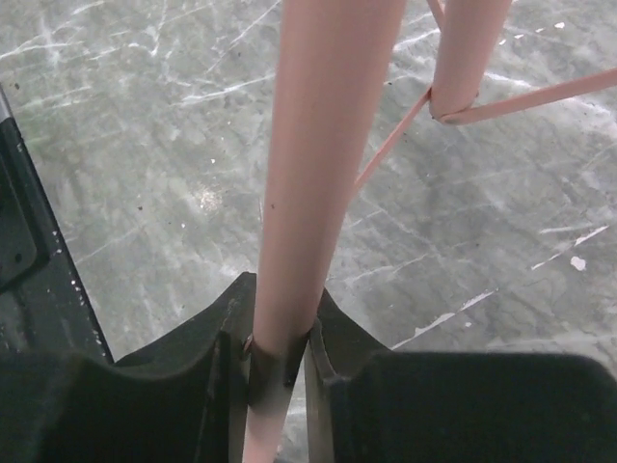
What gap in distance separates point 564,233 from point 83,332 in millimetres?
284

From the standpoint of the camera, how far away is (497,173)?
0.734 ft

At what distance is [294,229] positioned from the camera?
74mm

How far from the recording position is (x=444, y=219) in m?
0.226

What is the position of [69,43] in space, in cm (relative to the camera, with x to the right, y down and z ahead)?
(-17.7, -13.9, 30.0)

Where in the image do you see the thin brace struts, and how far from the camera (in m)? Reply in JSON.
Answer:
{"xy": [552, 93], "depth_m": 0.221}

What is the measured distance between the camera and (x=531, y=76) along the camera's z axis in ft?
0.744

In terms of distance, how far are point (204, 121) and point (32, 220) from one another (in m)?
0.139

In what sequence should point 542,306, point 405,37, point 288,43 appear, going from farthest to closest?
point 405,37 > point 542,306 > point 288,43

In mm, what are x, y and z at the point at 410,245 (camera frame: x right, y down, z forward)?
(55, 8, 228)

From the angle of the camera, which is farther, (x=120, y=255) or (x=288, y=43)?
(x=120, y=255)

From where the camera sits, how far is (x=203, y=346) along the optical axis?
8.0cm

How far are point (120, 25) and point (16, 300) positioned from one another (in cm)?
20.5

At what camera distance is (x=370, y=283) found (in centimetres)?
23.0

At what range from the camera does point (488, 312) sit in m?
0.215

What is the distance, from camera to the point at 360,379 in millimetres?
32

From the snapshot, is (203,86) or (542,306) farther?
(203,86)

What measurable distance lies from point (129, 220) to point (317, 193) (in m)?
0.232
